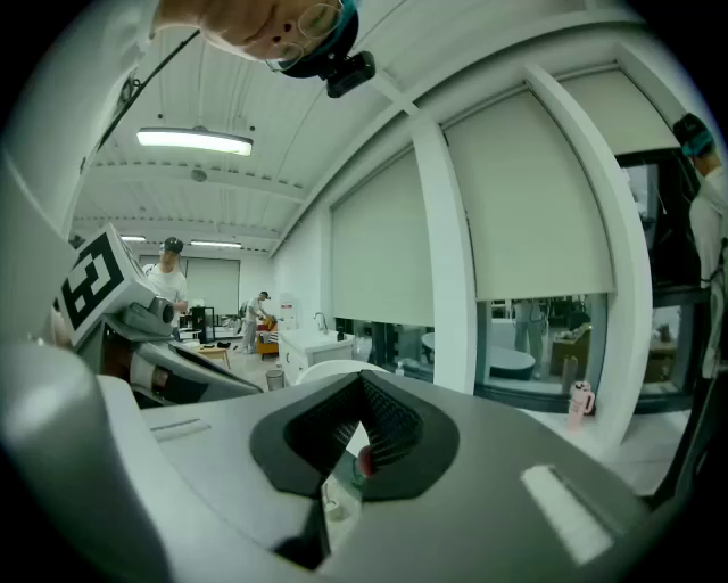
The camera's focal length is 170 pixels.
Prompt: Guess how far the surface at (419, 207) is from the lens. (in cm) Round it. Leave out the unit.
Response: 128

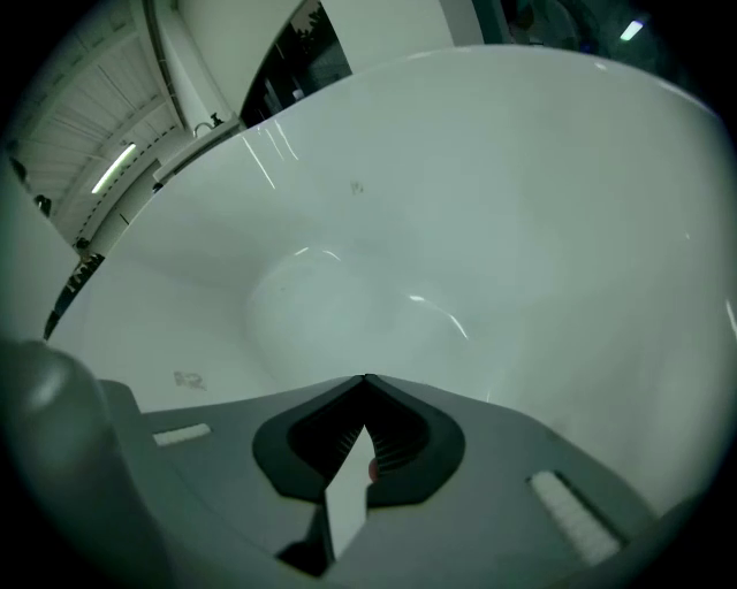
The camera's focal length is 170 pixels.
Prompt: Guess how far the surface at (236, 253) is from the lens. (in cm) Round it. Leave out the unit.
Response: 57

